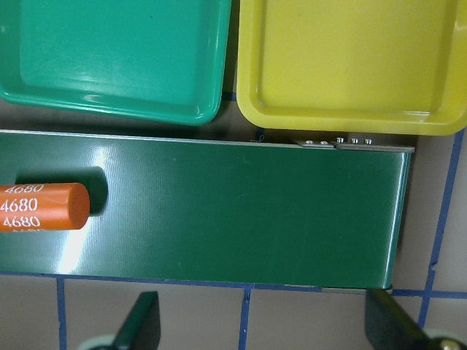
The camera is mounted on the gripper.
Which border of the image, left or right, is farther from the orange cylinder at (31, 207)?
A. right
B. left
A

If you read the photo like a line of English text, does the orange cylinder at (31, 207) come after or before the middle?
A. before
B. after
A

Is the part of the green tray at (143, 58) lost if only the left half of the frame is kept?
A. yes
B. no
B

